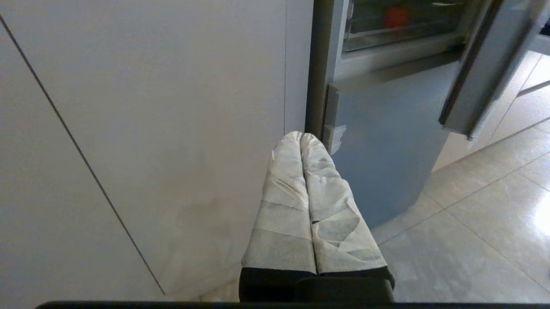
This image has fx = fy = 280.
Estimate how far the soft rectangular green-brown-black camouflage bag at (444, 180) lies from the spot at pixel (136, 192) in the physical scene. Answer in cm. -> I can't spot any soft rectangular green-brown-black camouflage bag.
